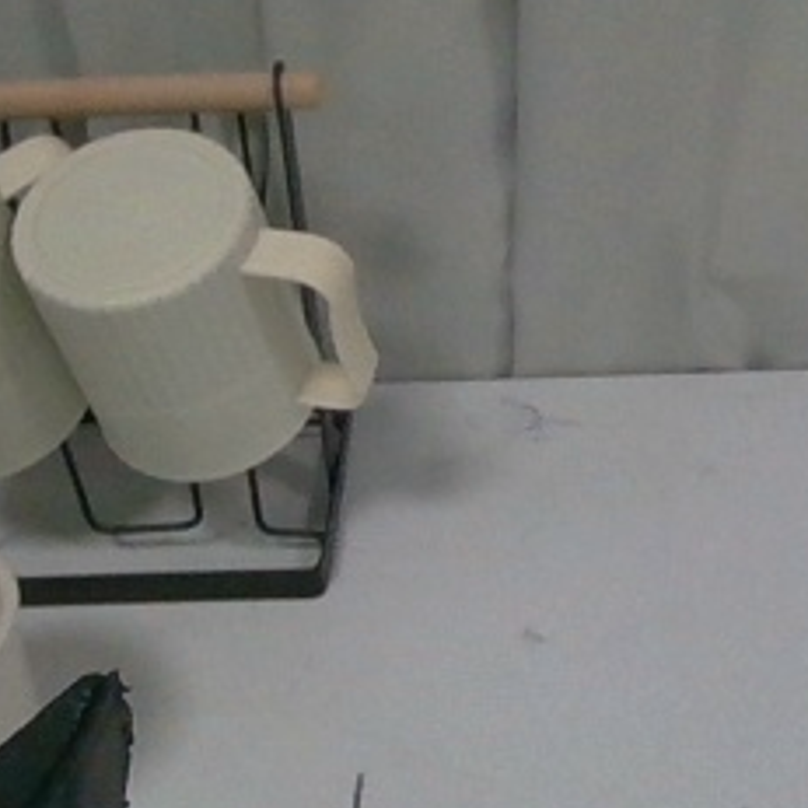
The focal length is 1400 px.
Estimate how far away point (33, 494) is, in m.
0.547
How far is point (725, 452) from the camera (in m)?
0.582
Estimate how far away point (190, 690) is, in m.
0.469
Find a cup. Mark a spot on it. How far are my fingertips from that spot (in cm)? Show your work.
Where the fingertips would meet: at (635, 683), depth ≈ 10.0 cm
Cup: at (155, 267), depth ≈ 41.0 cm
Forward = object depth − fingertip depth = 41.0 − 10.0 = 31.0 cm
Right of the fingertips ≈ -11.7 cm
Down from the fingertips ≈ -5.3 cm
Total distance = √(forward² + right² + down²) = √(31.0² + (-11.7)² + (-5.3)²) = 33.6 cm
